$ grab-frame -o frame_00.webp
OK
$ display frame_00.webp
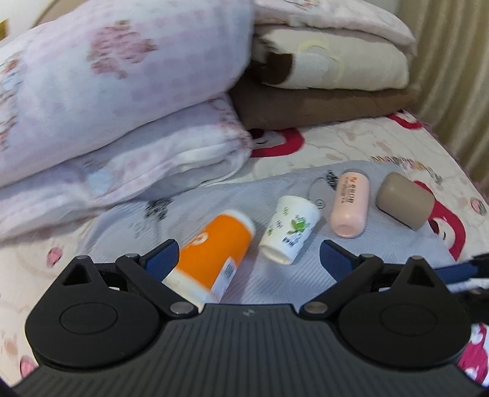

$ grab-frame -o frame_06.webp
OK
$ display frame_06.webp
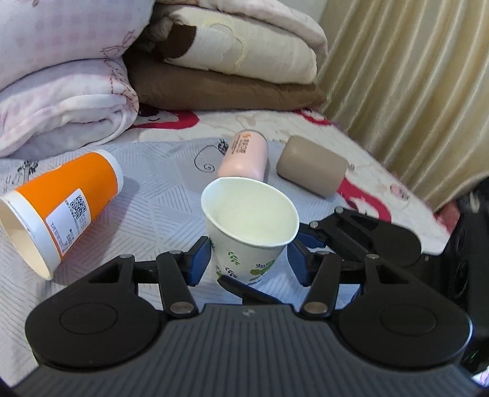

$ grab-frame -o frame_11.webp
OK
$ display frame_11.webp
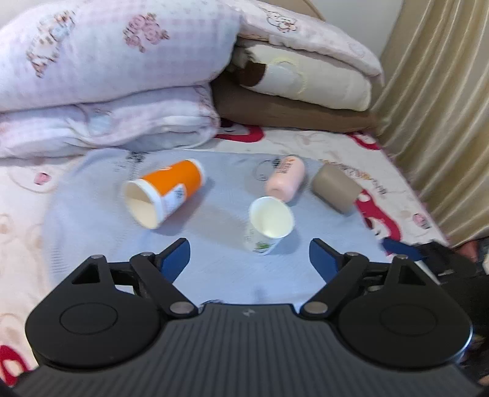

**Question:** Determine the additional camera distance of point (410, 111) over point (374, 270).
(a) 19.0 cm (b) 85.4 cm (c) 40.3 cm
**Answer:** (b)

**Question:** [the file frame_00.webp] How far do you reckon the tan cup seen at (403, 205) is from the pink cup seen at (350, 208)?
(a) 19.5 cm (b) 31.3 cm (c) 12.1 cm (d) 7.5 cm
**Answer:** (c)

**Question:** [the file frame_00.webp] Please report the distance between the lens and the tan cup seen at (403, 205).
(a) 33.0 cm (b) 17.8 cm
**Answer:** (a)

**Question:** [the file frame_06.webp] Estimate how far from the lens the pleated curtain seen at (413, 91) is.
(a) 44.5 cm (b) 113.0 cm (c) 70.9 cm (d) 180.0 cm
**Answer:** (c)

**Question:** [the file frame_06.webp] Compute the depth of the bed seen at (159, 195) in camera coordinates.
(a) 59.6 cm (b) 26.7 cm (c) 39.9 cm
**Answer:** (b)

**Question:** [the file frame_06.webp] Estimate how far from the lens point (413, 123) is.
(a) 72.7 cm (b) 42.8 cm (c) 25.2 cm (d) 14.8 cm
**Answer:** (a)

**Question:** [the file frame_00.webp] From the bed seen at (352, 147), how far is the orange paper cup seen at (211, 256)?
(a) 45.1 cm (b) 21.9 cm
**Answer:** (a)

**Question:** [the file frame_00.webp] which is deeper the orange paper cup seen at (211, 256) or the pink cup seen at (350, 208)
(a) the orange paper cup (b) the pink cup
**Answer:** (b)

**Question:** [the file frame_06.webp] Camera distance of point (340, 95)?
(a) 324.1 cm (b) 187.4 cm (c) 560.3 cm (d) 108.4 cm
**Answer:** (d)

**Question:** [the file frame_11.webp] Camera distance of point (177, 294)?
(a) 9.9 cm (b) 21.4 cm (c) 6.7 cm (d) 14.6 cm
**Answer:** (c)

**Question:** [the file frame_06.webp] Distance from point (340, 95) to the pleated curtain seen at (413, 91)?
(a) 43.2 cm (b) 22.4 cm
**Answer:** (a)

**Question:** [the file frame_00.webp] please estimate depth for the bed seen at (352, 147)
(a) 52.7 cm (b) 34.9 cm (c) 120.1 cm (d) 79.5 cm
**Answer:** (a)

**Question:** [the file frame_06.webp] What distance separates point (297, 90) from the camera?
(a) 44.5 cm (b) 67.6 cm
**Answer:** (b)

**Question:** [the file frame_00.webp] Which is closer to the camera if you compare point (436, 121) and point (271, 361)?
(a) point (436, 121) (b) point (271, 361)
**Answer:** (b)

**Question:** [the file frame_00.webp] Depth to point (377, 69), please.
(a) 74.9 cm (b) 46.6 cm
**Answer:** (b)

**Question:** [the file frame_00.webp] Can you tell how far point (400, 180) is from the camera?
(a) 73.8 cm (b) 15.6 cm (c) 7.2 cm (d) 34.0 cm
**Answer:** (d)

